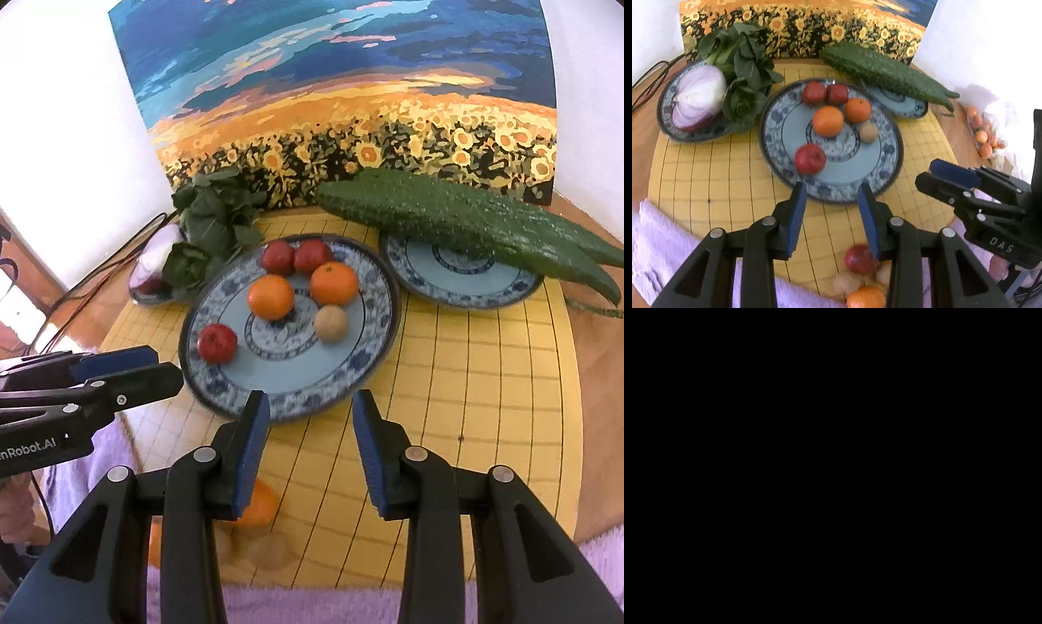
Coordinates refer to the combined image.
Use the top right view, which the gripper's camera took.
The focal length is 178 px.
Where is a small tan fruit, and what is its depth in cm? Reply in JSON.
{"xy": [868, 133], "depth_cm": 20.7}
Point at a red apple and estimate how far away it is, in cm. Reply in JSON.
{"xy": [809, 159], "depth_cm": 16.1}
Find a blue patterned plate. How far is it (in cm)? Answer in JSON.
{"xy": [867, 167], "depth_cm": 20.2}
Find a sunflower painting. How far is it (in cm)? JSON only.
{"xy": [809, 2], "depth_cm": 21.7}
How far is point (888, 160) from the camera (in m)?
0.208
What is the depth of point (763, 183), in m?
0.168
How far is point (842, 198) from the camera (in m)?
0.166
